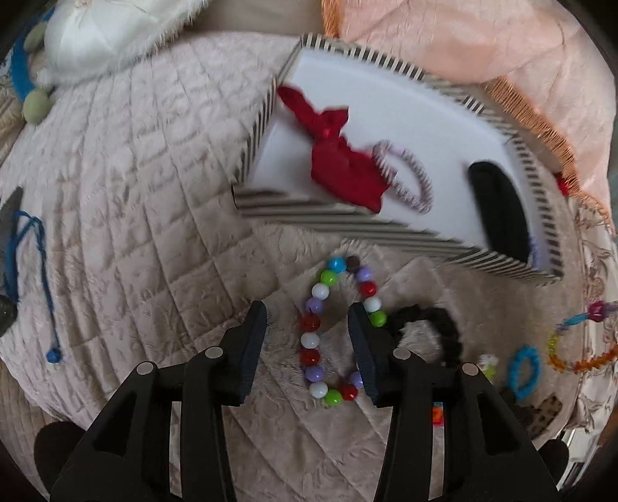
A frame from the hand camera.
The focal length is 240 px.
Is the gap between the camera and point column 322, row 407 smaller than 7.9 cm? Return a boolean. False
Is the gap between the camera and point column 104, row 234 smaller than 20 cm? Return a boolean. True
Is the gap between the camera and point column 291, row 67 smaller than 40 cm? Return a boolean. True
